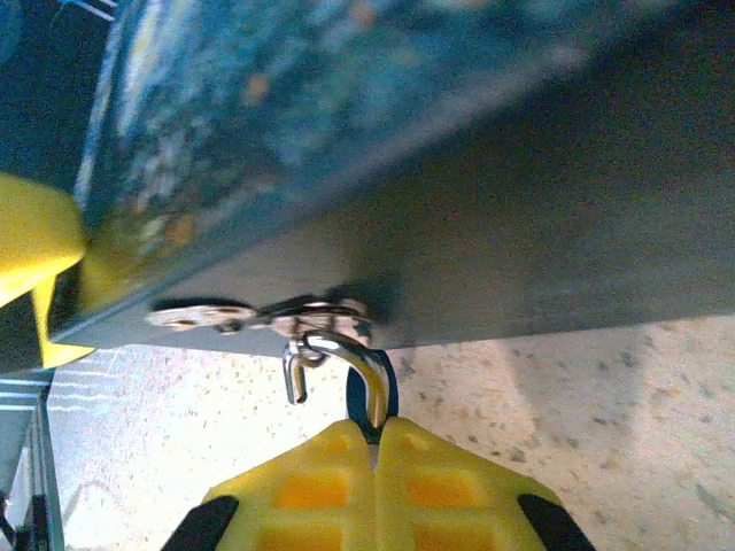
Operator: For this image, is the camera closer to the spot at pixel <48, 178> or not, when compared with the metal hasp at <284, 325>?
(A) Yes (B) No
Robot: (B) No
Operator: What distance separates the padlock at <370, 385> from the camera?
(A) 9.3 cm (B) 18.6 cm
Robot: (A) 9.3 cm
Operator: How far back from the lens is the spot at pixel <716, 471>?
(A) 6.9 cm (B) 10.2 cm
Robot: (A) 6.9 cm
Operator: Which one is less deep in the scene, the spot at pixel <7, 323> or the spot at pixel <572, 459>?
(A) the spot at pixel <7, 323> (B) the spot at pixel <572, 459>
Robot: (B) the spot at pixel <572, 459>
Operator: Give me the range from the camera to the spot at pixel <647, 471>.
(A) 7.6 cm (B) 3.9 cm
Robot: (A) 7.6 cm
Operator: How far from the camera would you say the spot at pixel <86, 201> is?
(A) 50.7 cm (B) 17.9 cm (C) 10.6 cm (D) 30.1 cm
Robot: (C) 10.6 cm
